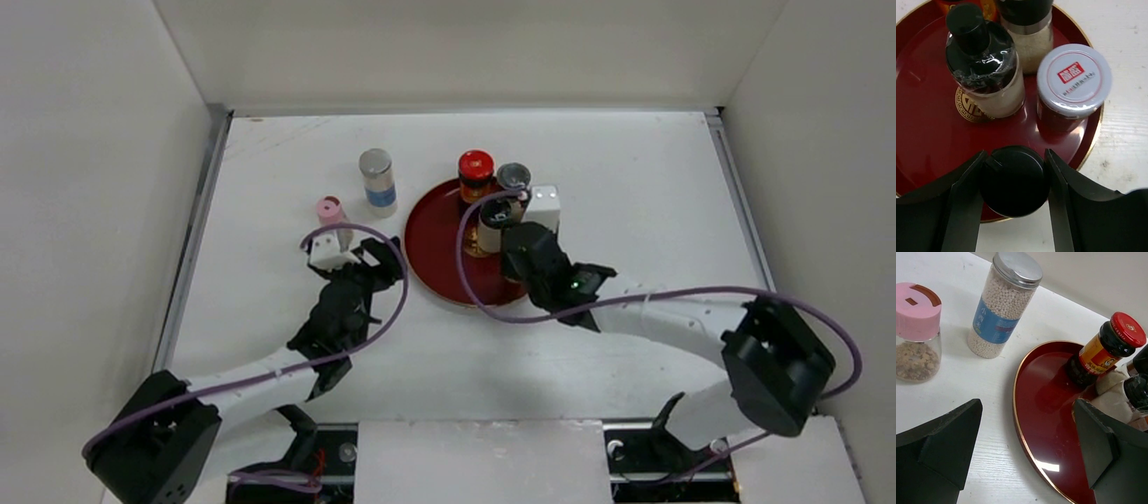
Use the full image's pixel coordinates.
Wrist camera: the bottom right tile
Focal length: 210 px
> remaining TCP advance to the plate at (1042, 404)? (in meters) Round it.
0.10
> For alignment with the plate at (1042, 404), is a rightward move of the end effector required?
Yes
